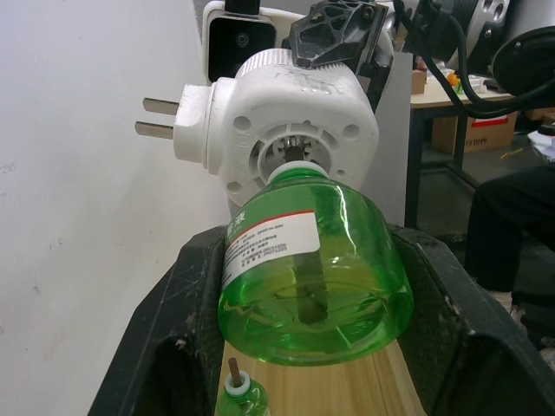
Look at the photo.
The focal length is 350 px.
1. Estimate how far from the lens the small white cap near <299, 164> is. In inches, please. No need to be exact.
I'd estimate 4 in.
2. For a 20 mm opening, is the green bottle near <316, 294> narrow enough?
No
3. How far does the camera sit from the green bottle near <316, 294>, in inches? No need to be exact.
Depth: 3 in.
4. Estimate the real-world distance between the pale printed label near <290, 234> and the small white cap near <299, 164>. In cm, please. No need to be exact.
I get 4 cm.
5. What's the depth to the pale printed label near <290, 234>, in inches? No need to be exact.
That's 3 in.
